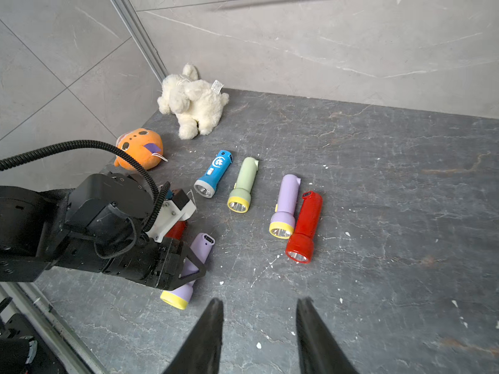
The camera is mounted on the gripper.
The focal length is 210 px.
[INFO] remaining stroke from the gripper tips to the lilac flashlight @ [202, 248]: 247 millimetres.
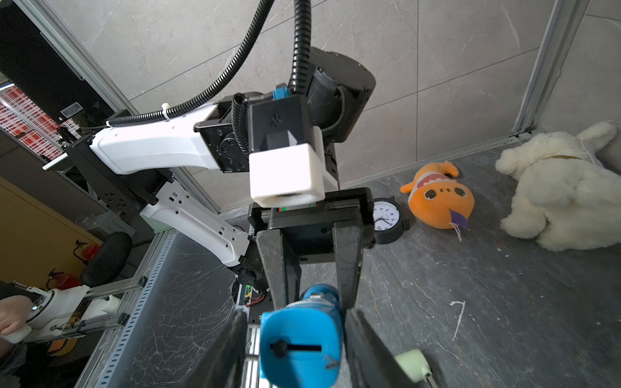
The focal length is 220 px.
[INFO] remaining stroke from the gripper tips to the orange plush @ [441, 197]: 330 millimetres.
